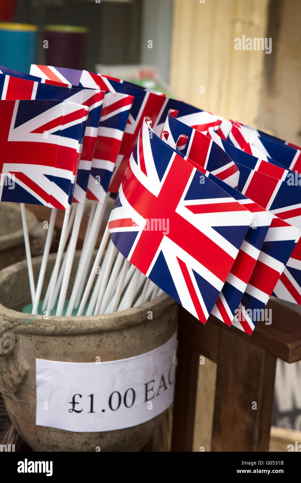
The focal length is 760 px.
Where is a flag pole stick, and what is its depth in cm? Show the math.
Location: (86, 258)
Edge pixels: (68, 314), (102, 203)
Span in the image = √((102 − 68)² + (314 − 203)²) = 116 px
Physical span ≈ 15.1 cm
Distance from the camera = focal length × physical span / span in the image = 760 × 15.1 / 116 = 98.9 cm
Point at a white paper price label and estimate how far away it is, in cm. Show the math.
Location: (105, 391)
Edge pixels: (37, 403), (174, 378)
Span in the image = √((174 − 37)² + (403 − 378)²) = 139 px
Physical span ≈ 17.2 cm
Distance from the camera = focal length × physical span / span in the image = 760 × 17.2 / 139 = 94.0 cm
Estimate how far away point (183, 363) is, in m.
1.13
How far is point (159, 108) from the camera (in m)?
0.96
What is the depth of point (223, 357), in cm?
104.2
